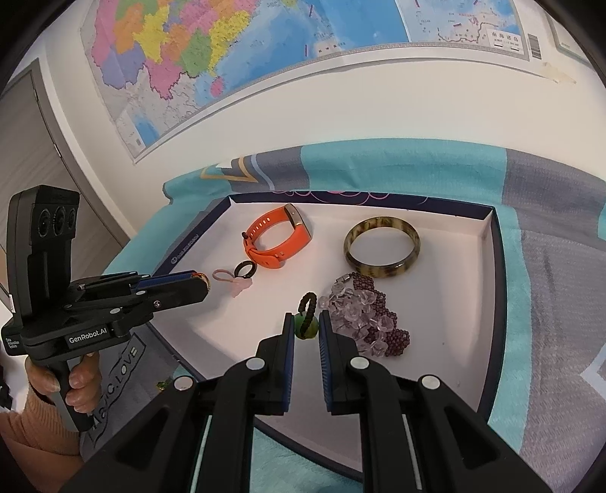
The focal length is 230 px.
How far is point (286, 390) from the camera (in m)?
0.071
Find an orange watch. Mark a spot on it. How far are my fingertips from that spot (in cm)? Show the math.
Where the fingertips would meet: pixel (306, 326), depth ≈ 12.9 cm
Orange watch: pixel (270, 259), depth ≈ 19.2 cm
Ahead = object depth - fingertip depth = 19.2 - 12.9 = 6.3 cm
Right of the fingertips ≈ -3.0 cm
Down from the fingertips ≈ -3.9 cm
Straight-line distance = √(ahead² + right² + down²) = √(6.3² + (-3.0)² + (-3.9)²) = 8.0 cm
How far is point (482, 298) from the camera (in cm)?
12.0
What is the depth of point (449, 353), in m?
0.109
